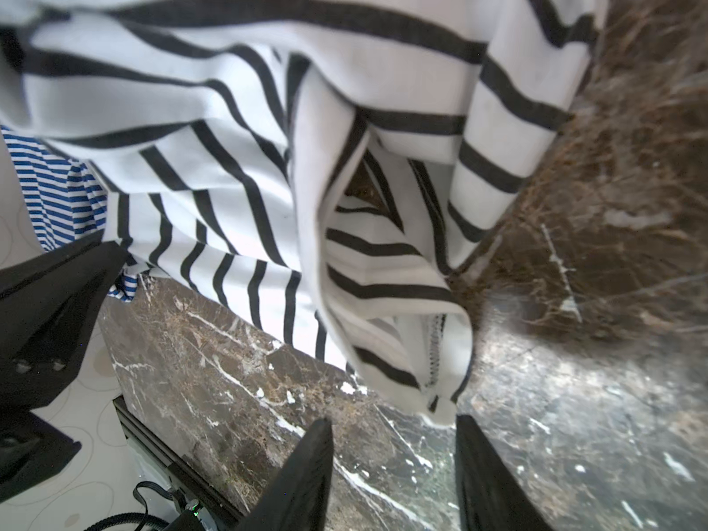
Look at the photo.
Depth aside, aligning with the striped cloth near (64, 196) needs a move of 32.2 centimeters to the left and 1.3 centimeters up.
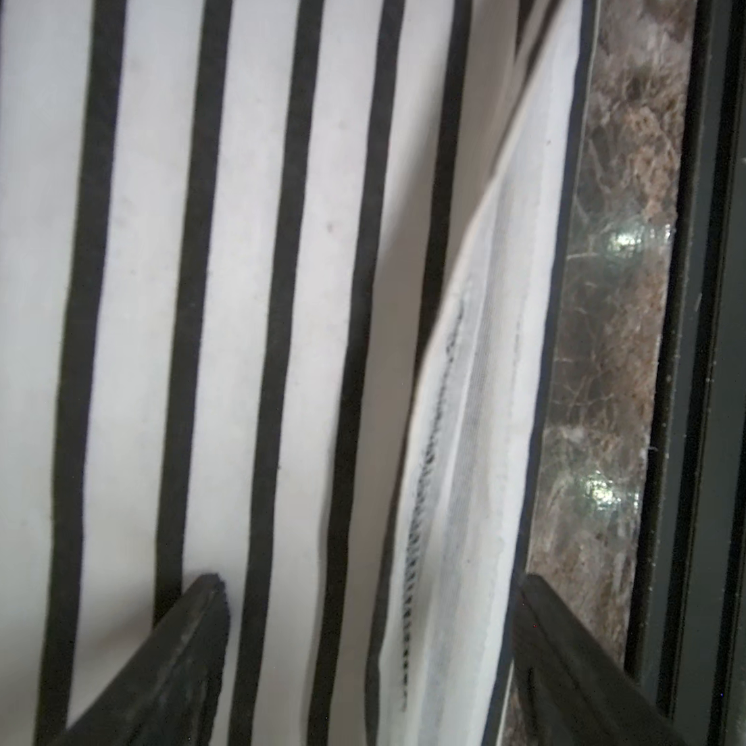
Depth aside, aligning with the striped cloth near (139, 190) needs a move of 4.5 centimeters to the left and 7.2 centimeters up.
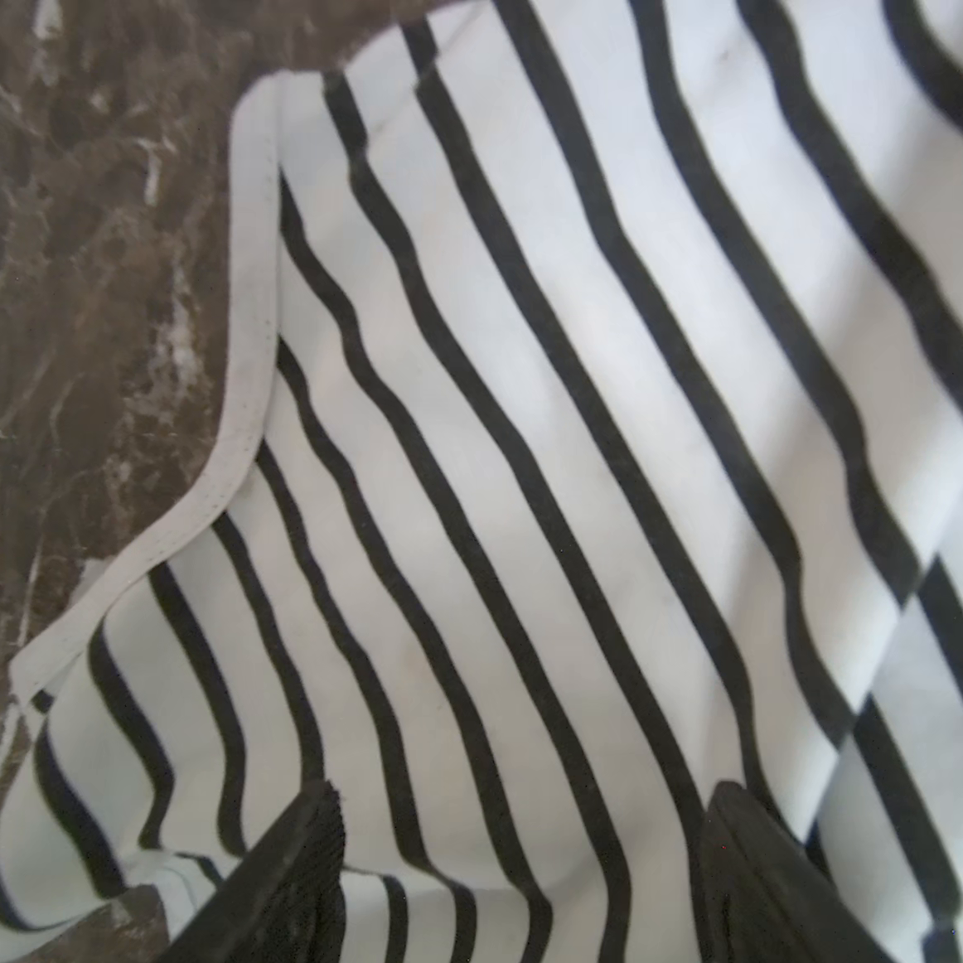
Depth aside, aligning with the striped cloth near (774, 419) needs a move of 4.3 centimeters to the right and 5.6 centimeters up.
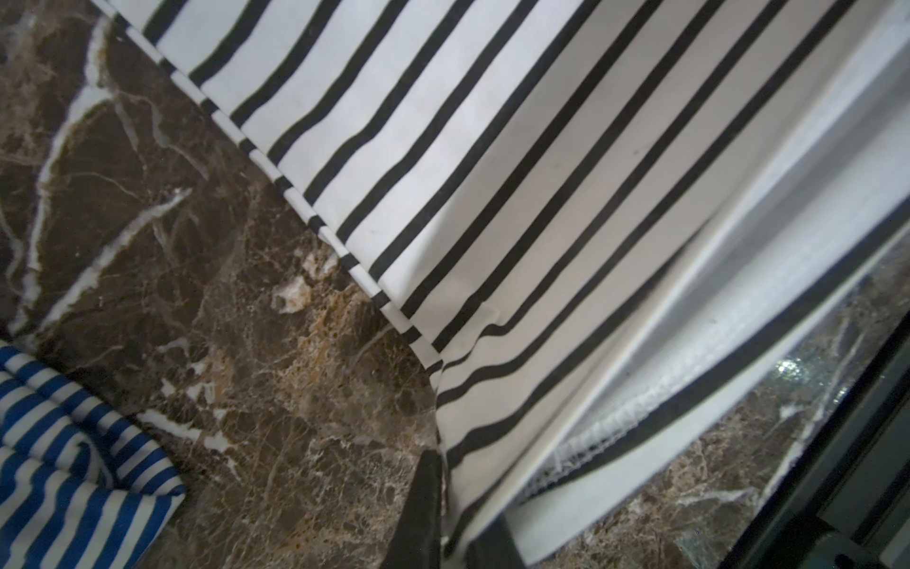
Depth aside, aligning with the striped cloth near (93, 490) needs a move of 12.6 centimeters to the left and 2.3 centimeters down.
